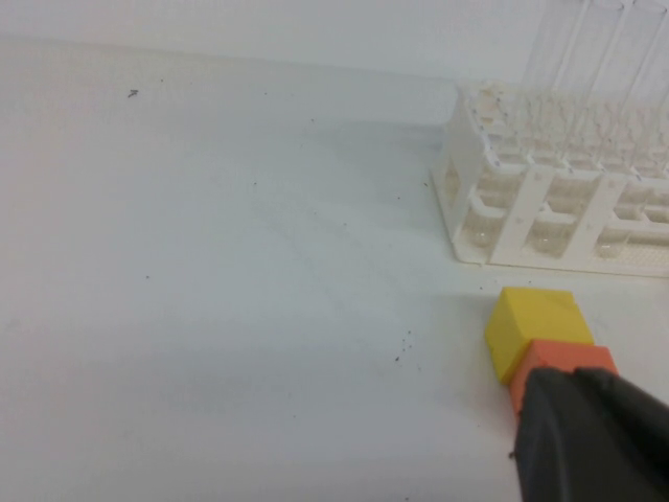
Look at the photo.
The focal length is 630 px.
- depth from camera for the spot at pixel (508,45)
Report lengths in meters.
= 0.627
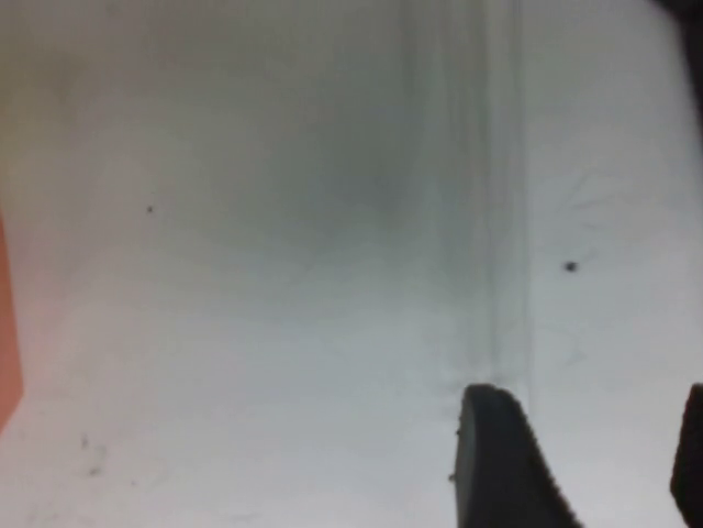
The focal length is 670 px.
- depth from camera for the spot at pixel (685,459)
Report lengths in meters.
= 0.116
